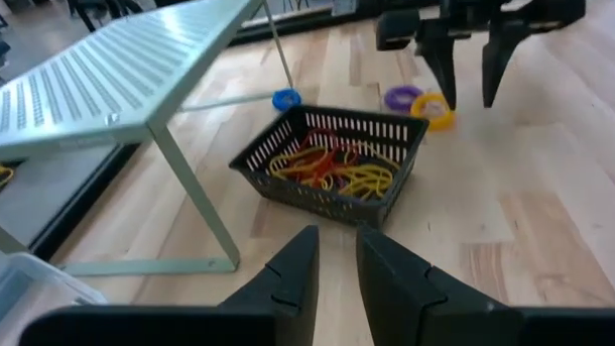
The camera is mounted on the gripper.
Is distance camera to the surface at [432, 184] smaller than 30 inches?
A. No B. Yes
B. Yes

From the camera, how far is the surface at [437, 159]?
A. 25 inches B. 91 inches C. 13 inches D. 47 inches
C. 13 inches

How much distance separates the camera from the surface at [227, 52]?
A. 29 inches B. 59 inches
A. 29 inches

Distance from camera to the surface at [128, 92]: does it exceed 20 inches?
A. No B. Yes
A. No

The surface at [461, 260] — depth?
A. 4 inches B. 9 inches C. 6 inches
B. 9 inches

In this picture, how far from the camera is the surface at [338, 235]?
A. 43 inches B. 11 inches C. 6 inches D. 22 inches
B. 11 inches

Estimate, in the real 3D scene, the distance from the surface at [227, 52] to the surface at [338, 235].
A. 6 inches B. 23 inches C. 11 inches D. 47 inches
B. 23 inches

